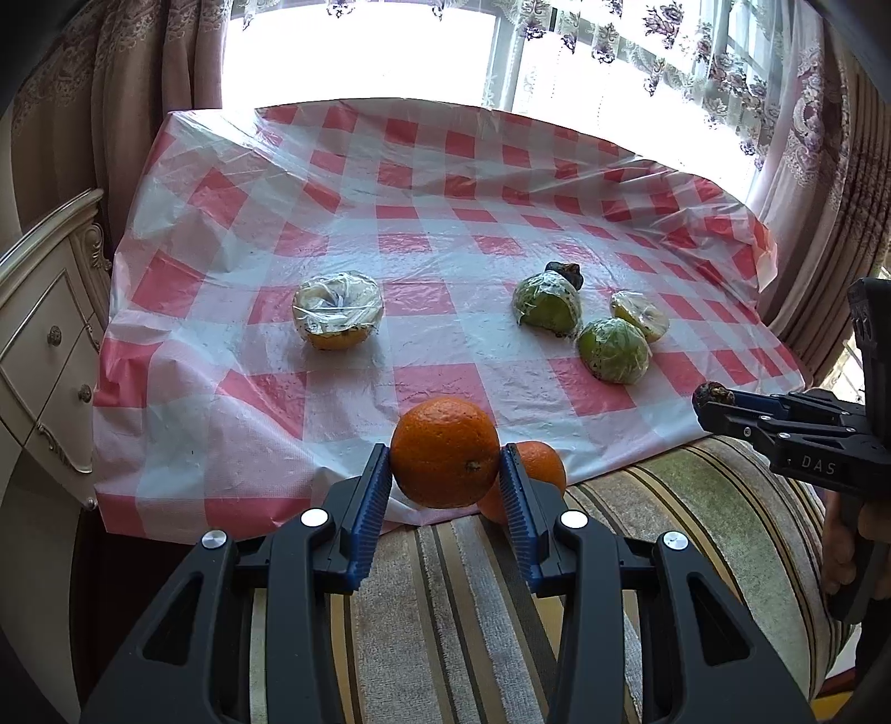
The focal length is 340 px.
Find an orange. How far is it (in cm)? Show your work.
Location: (444, 448)
Endpoints: (444, 397), (444, 508)
Size in the image = 508 − 397 = 111 px
Actual size ≈ 3.9 cm
Depth = focal length × actual size / size in the image = 340 × 3.9 / 111 = 11.9 cm
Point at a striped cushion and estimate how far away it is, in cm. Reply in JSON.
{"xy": [444, 637], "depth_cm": 10.6}
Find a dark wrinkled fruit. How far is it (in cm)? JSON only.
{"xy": [573, 270], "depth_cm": 32.8}
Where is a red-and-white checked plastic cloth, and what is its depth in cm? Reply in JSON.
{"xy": [224, 423], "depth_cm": 14.2}
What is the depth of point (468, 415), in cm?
11.6
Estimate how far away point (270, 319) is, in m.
0.247
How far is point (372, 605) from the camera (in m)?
0.119
